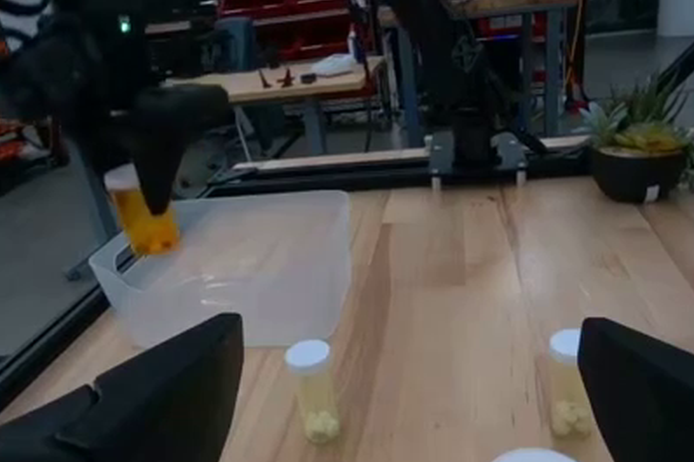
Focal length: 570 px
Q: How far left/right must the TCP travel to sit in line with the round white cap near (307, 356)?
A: Left 4.8 cm.
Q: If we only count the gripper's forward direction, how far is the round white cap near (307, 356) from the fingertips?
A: 18.9 cm.
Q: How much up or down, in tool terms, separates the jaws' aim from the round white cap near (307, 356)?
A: Down 11.4 cm.
